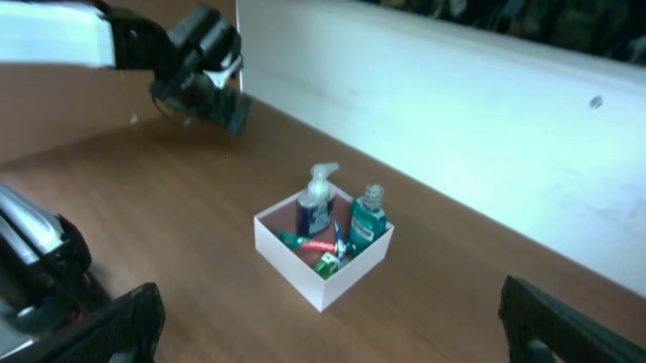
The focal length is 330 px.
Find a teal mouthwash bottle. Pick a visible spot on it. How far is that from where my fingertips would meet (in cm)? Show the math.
Where the fingertips would meet: at (319, 300), depth ≈ 9.5 cm
Teal mouthwash bottle: at (368, 215), depth ≈ 59.6 cm
Ahead = object depth − fingertip depth = 59.6 − 9.5 = 50.1 cm
Right of the fingertips ≈ 8.9 cm
Down from the fingertips ≈ 2.9 cm
Distance = √(ahead² + right² + down²) = √(50.1² + 8.9² + 2.9²) = 51.0 cm
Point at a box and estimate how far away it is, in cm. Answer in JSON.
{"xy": [321, 291], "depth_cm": 53.7}
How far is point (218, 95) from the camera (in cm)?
53.0
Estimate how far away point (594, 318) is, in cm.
62.0
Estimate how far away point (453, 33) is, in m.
0.715
